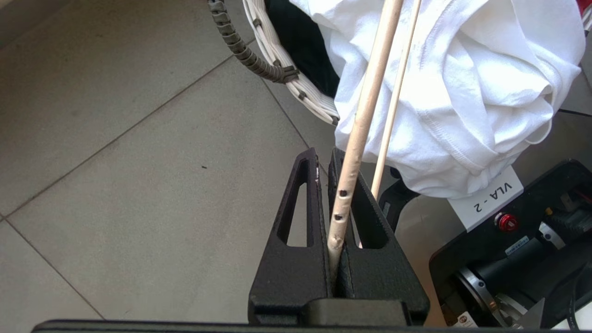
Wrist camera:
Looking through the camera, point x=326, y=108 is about 32.7 cm away.
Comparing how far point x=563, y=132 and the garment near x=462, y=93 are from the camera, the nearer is the garment near x=462, y=93.
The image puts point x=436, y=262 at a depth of 46.4 cm.
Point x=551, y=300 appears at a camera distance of 41.3 cm.
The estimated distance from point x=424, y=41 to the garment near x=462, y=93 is 5.9 cm.
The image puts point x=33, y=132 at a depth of 61.0 cm.
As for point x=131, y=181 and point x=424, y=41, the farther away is point x=131, y=181.
